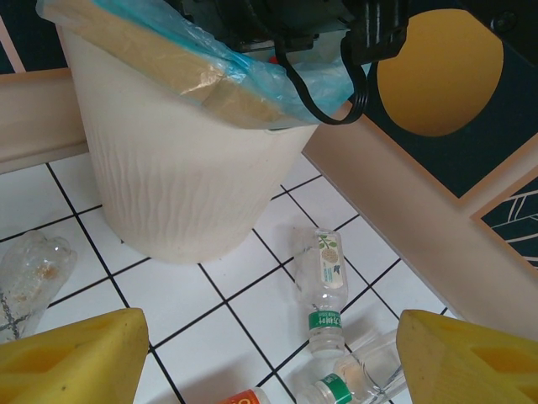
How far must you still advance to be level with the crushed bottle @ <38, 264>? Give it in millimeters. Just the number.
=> 236
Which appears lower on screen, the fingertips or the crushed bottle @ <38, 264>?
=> the fingertips
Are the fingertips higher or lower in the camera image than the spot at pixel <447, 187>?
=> lower
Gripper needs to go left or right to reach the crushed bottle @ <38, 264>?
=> left
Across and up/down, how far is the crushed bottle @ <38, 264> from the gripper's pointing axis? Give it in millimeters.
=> left: 265 / down: 158
